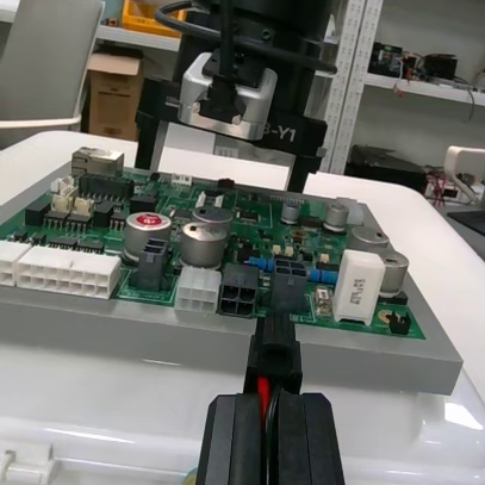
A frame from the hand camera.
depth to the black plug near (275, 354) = 4.5 inches
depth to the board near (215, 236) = 7.4 inches
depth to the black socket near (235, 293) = 6.5 inches
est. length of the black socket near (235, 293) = 0.7 inches
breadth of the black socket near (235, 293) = 0.5 inches
